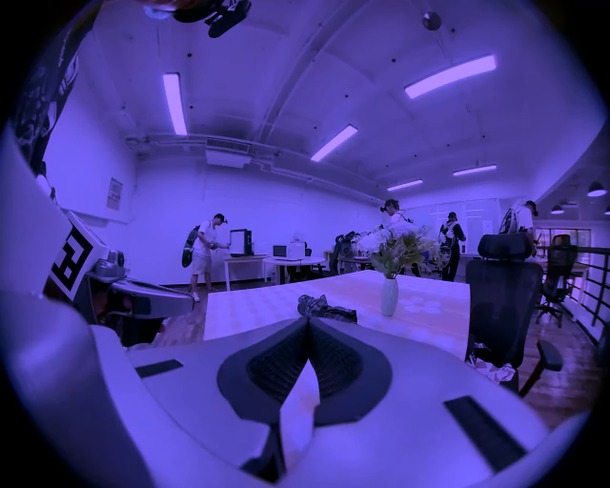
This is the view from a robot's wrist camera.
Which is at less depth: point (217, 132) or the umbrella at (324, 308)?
The umbrella at (324, 308) is closest.

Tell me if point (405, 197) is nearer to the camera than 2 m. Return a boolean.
false

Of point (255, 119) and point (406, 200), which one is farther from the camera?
That's point (406, 200).

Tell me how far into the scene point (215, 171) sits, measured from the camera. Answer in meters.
Roughly 3.1 m from the viewpoint.

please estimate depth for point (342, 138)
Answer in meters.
Somewhere near 2.3 m.

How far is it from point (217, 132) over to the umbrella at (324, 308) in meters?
Roughly 4.1 m in a straight line.

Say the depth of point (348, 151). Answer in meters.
Maybe 3.9 m.

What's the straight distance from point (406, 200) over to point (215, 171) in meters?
Estimated: 7.0 m.

